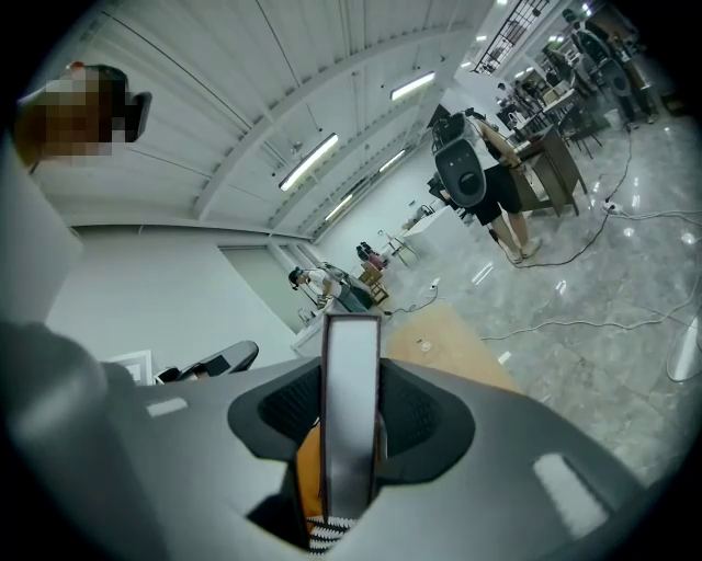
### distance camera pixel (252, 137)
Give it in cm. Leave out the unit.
125.2

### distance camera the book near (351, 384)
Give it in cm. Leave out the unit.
9.2

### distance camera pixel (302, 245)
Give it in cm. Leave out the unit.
447.7

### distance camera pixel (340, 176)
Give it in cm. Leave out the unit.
383.1

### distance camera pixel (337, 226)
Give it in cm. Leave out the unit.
466.6

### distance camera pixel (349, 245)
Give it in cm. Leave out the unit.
472.0

